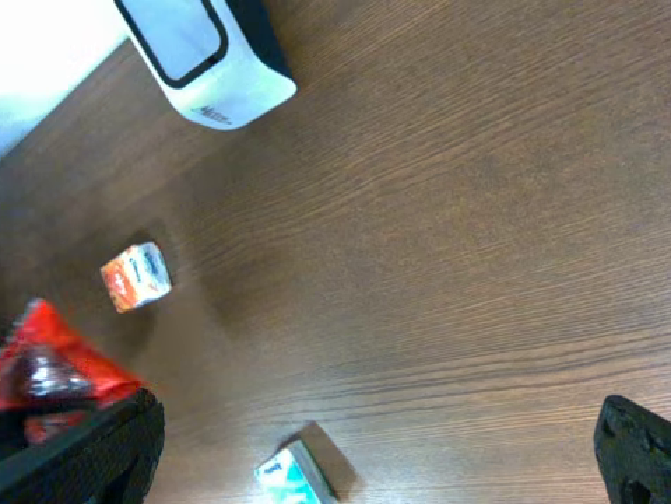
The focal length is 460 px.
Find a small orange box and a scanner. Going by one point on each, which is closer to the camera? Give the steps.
Small orange box: at (133, 275), depth ~ 46.3 cm
Scanner: at (207, 56), depth ~ 32.5 cm
Compare the depths: 32.5 < 46.3
Closer to the camera: scanner
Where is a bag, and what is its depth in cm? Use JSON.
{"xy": [45, 367], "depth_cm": 35.5}
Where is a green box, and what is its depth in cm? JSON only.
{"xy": [295, 475], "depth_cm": 40.5}
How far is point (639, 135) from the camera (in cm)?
27.0
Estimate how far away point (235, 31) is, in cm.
31.4
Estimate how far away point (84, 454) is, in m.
0.071
